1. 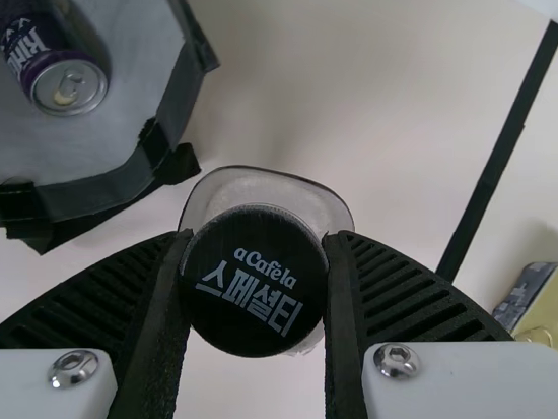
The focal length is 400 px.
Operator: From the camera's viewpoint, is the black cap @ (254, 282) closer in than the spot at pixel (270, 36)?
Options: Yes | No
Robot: Yes
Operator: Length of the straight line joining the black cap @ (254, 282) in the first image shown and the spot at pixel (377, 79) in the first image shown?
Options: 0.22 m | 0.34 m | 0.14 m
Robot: 0.34 m
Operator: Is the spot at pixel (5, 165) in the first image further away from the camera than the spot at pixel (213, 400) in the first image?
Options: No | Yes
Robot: No
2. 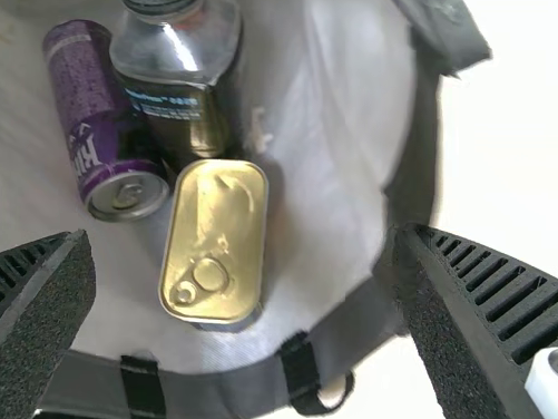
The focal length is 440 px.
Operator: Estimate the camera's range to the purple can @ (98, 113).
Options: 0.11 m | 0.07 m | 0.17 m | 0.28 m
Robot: 0.28 m
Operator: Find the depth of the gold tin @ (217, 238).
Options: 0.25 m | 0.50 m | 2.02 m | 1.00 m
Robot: 0.25 m
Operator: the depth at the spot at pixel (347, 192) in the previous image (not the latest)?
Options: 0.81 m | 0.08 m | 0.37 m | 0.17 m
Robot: 0.37 m
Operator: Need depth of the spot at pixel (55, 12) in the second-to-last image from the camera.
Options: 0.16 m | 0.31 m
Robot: 0.31 m
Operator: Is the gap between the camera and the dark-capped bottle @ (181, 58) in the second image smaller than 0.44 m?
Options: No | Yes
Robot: Yes
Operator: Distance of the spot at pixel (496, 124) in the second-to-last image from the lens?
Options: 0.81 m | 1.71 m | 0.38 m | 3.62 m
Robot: 0.38 m
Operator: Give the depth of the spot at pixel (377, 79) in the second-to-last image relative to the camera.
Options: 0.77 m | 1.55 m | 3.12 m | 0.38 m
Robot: 0.38 m
